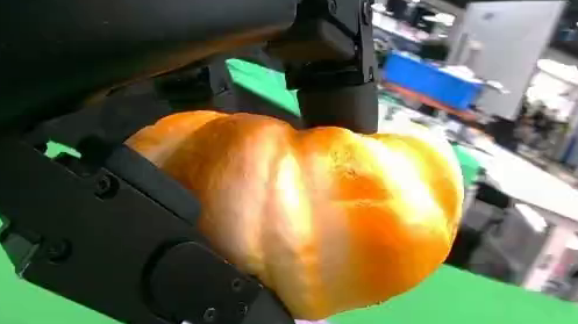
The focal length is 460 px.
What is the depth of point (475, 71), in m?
1.50
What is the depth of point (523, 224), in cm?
233.8
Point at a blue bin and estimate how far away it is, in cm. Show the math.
Pixel: (408, 73)
Endpoints: (385, 64), (475, 99)
Apparent span = √((475 − 385)² + (99 − 64)²) = 97 px
True span ≈ 23.3 cm
Depth = focal length × true span ÷ apparent span = 460 × 23.3 ÷ 97 = 110.5 cm
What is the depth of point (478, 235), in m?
2.52
